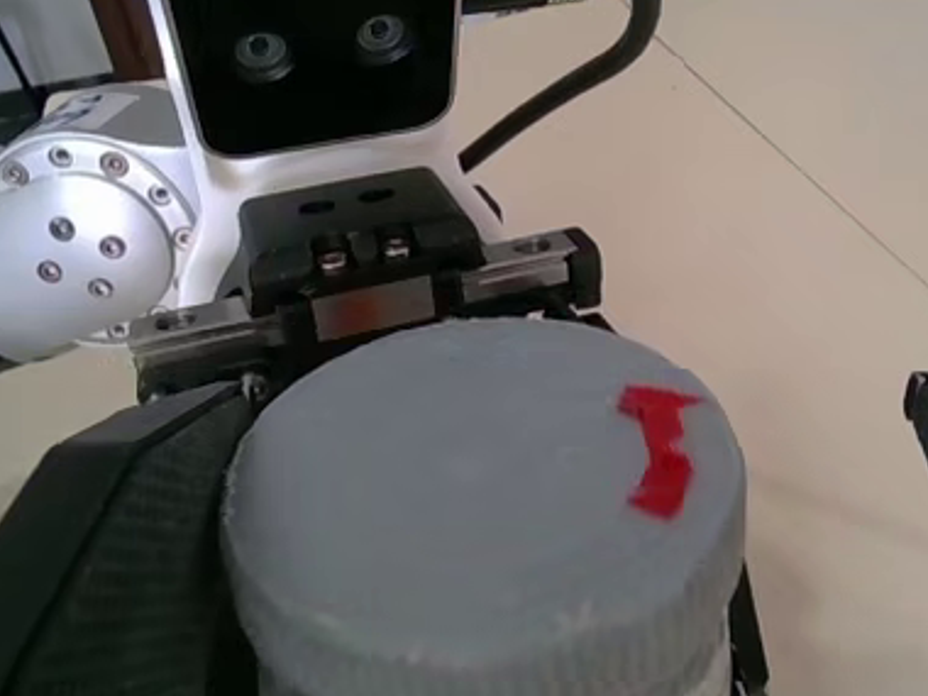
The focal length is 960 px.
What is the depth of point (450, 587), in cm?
7.5
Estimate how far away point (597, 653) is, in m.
0.072
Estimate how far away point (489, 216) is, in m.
0.174
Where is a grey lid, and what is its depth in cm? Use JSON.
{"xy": [448, 567], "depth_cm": 7.7}
